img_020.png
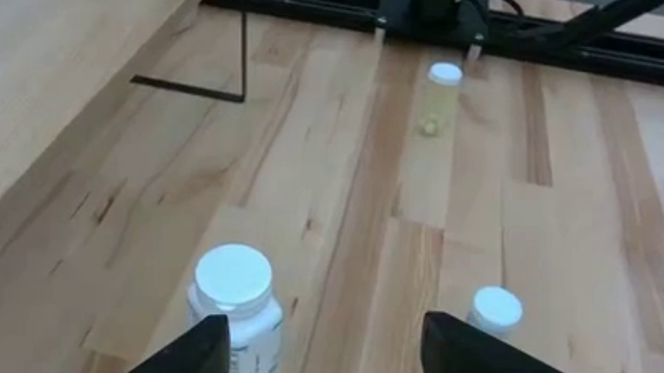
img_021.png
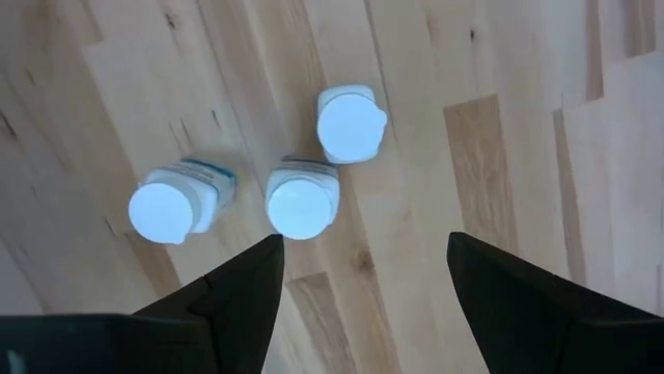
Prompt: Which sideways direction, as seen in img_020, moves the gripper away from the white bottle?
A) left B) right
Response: B) right

